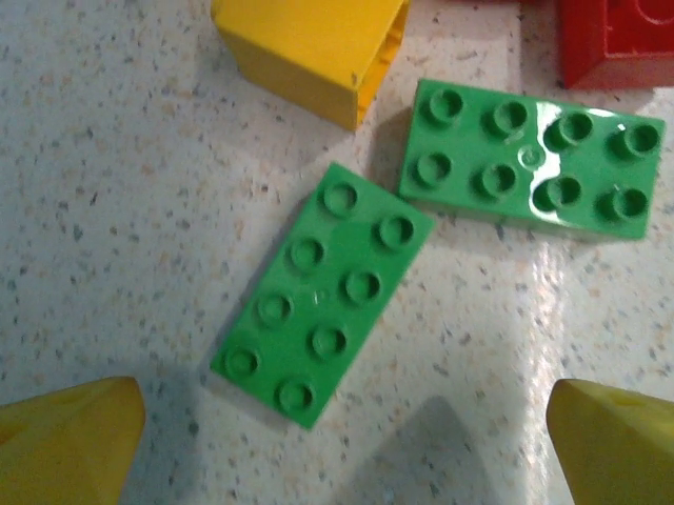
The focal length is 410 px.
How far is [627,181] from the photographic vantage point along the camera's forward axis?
10.3cm

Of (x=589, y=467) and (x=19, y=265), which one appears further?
(x=19, y=265)

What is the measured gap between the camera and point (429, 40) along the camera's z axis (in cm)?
12.4

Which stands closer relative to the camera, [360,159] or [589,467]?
[589,467]

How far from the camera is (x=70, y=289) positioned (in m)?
0.127

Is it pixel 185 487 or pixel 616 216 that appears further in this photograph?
pixel 185 487

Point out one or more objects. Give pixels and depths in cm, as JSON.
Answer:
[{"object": "red brick", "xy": [616, 37], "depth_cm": 10.0}, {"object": "table", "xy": [105, 210], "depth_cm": 12.7}, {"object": "yellow brick", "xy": [305, 47], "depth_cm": 9.5}]

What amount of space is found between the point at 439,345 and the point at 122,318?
9.7cm

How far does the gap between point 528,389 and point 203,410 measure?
0.097 m

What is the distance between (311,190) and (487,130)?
2.05 inches

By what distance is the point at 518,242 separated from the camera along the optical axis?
12.2 cm

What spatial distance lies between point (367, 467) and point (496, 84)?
0.398 ft

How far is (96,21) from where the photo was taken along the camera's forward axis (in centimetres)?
12.9

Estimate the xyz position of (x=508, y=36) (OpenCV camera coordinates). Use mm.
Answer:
(52, -65, 123)

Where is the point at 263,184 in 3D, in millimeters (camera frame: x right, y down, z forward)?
(-22, -21, 126)

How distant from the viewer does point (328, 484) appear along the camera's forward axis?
0.122 meters

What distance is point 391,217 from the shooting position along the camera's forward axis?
10.1 cm

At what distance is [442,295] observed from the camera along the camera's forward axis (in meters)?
0.122
